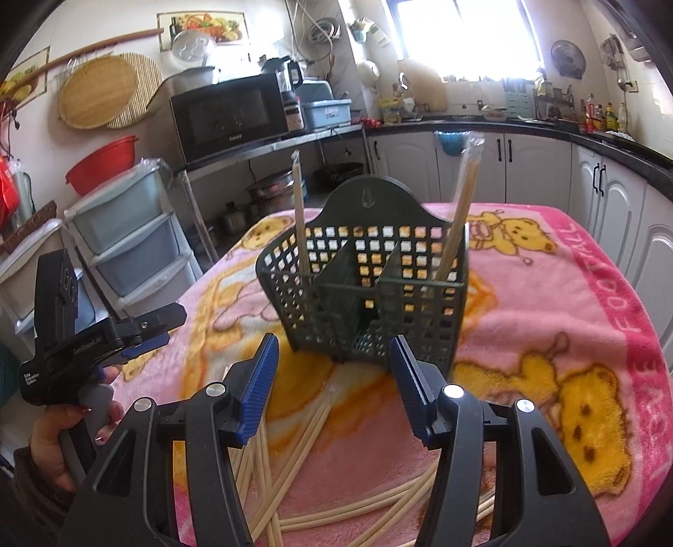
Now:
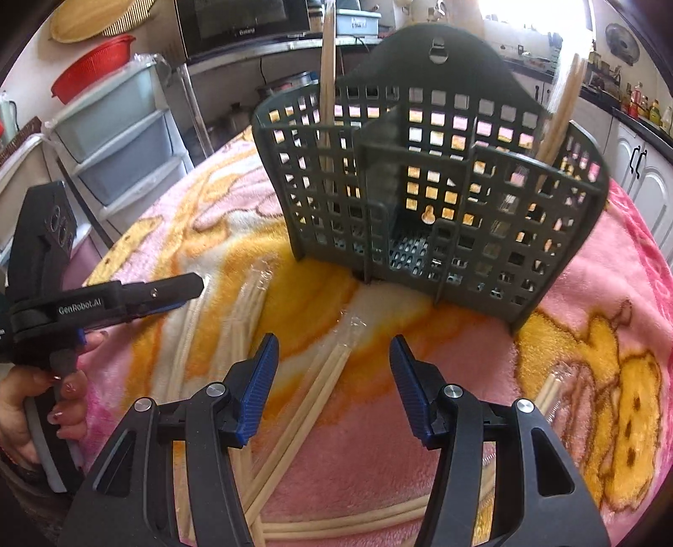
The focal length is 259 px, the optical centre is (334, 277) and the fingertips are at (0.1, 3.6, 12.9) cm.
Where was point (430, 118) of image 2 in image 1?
[369, 246]
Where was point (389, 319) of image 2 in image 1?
[356, 384]
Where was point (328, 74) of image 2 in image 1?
[299, 220]
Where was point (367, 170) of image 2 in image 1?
[327, 296]
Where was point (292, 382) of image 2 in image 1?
[294, 428]
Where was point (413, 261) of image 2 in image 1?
[372, 344]
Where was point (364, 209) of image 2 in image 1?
[329, 319]
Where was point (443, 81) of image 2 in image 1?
[373, 219]
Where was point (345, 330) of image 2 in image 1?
[327, 394]
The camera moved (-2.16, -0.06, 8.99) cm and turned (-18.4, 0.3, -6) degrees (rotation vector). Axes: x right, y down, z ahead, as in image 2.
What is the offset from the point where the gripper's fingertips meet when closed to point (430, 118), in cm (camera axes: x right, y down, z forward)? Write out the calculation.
Match in image 1: (369, 246)
Lens distortion: too large to triangulate
Depth by eye ≈ 13.5 cm
Right of the camera ≈ 6.2 cm
Down from the camera ≈ -10.2 cm
Offset = (right, down, depth) − fingertips = (6.2, -10.2, 13.5) − (0.1, 3.6, 12.9) = (6.1, -13.8, 0.6) cm
Between the fingers? no
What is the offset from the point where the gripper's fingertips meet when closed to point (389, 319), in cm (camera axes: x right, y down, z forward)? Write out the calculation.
Match in image 1: (356, 384)
Lens distortion: small
Corrected for the turn = (356, 384) rotated by (18.4, -0.3, 6) degrees = (347, 297)
Shift in x = 347 − 389 = -42 px
Pixels from centre = 347 − 334 = 13 px
Depth = (focal length × move right − pixels from centre × move ahead) ÷ shift = (259 × (-2.16) − 13 × 8.99) ÷ (-42) = (-559.44 − 116.87) ÷ (-42) = -676.31 ÷ (-42) = 16.1 cm
Right of the camera = (x − centre x) × depth ÷ focal length = (389 − 334) × 16.1 ÷ 259 = 3.4 cm
Down from the camera = (y − centre y) × depth ÷ focal length = (319 − 277) × 16.1 ÷ 259 = 2.6 cm
Offset = (right, down, depth) − fingertips = (3.4, 2.6, 16.1) − (0.1, 3.6, 12.9) = (3.3, -1.0, 3.2) cm
Between the fingers? no
